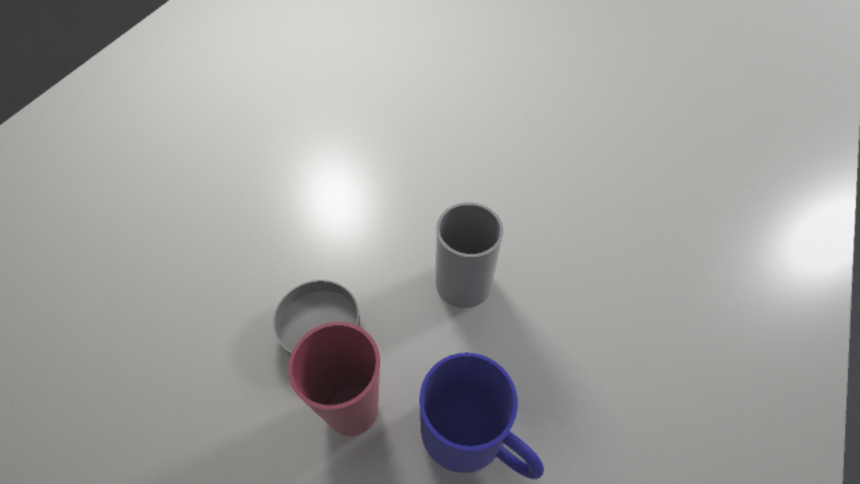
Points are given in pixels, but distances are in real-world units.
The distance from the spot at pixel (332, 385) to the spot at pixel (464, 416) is 0.120 m.
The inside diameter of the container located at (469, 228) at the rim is 0.054 m.
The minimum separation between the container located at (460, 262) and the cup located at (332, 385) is 0.106 m.
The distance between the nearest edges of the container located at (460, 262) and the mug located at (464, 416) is 0.080 m.
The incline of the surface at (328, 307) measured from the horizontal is 0°.
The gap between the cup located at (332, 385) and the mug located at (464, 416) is 0.032 m.
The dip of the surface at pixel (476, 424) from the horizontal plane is 0°.
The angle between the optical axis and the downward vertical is 34°.
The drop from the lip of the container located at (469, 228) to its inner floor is 0.094 m.
